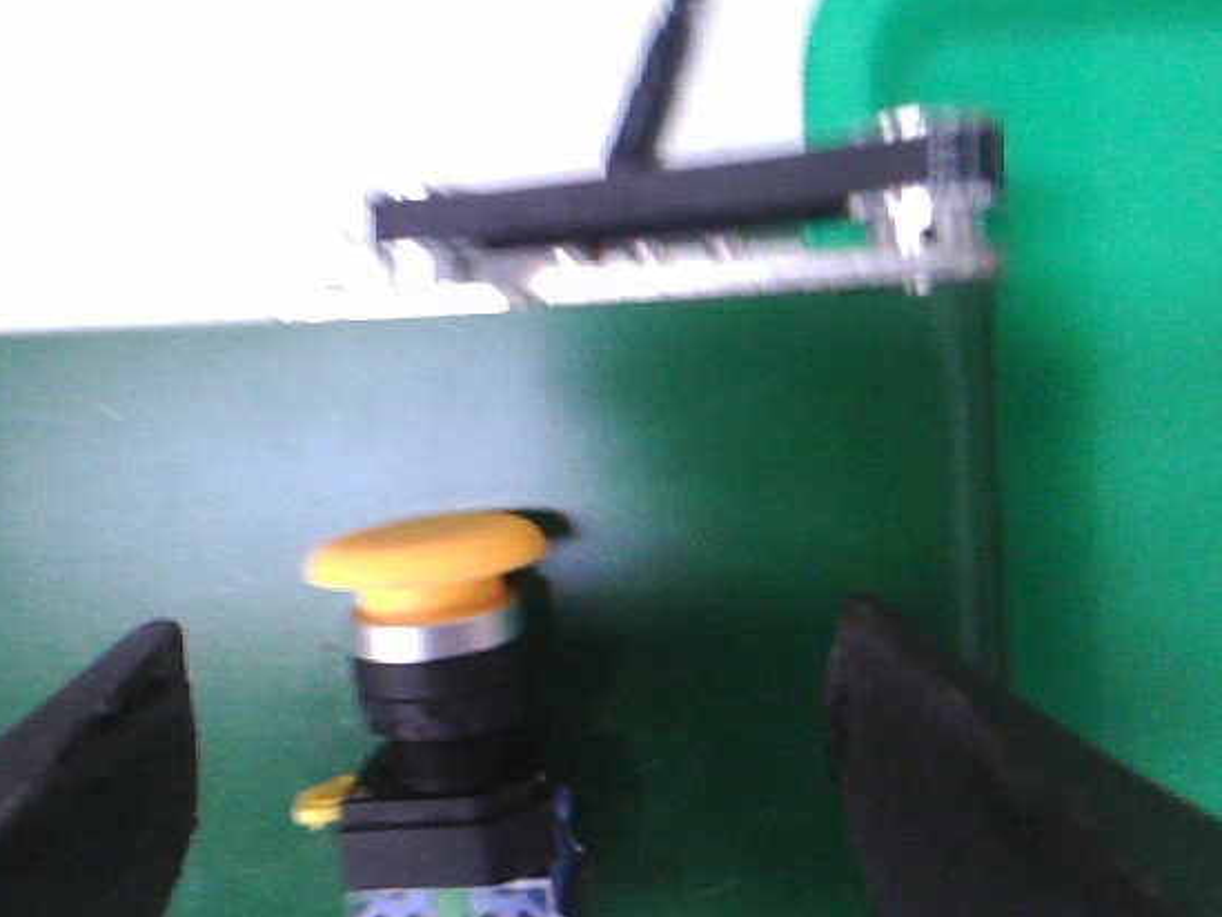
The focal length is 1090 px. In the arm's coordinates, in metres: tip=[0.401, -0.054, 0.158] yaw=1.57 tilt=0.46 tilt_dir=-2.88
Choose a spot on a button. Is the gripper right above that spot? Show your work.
Button: pixel (444, 744)
Where the gripper would land: (580, 612)
Offset right in the picture ≈ -0.020 m
Offset up in the picture ≈ -0.018 m
Picture right, in the arm's axes = (cos(yaw), sin(yaw)) = (cos(1.57), sin(1.57)) = (0.001, 1.000)
Picture up, in the arm's axes = (-sin(yaw), cos(yaw)) = (-1.000, 0.001)
Move = offset right * picture right + offset up * picture up = -0.020 * (0.001, 1.000) + (-0.018) * (-1.000, 0.001) = (0.018, -0.020) m
New position = tip + move = (0.401, -0.054) + (0.018, -0.020) = (0.419, -0.074) m
Length of the move = sqrt(0.018^2 + (-0.020)^2) = 0.027 m
Lined up (within 0.02 m)? 0.027 >= 0.02, so no
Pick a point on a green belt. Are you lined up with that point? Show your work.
Green belt: pixel (65, 488)
Where the gripper would land: (580, 612)
Offset right in the picture ≈ -0.093 m
Offset up in the picture ≈ 0.023 m
Picture right, in the arm's axes = (cos(yaw), sin(yaw)) = (cos(1.57), sin(1.57)) = (0.001, 1.000)
Picture up, in the arm's axes = (-sin(yaw), cos(yaw)) = (-1.000, 0.001)
Move = offset right * picture right + offset up * picture up = -0.093 * (0.001, 1.000) + 0.023 * (-1.000, 0.001) = (-0.023, -0.093) m
New position = tip + move = (0.401, -0.054) + (-0.023, -0.093) = (0.378, -0.147) m
Length of the move = sqrt((-0.023)^2 + (-0.093)^2) = 0.096 m
Lined up (within 0.02 m)? 0.096 >= 0.02, so no
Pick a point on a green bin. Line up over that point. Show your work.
Green bin: pixel (1089, 154)
Where the gripper would land: (580, 612)
Offset right in the picture ≈ 0.108 m
Offset up in the picture ≈ 0.091 m
Picture right, in the arm's axes = (cos(yaw), sin(yaw)) = (cos(1.57), sin(1.57)) = (0.001, 1.000)
Picture up, in the arm's axes = (-sin(yaw), cos(yaw)) = (-1.000, 0.001)
Move = offset right * picture right + offset up * picture up = 0.108 * (0.001, 1.000) + 0.091 * (-1.000, 0.001) = (-0.091, 0.108) m
New position = tip + move = (0.401, -0.054) + (-0.091, 0.108) = (0.310, 0.054) m
Length of the move = sqrt((-0.091)^2 + 0.108^2) = 0.141 m
Lined up to begin with (within 0.02 m)? 0.141 >= 0.02, so no
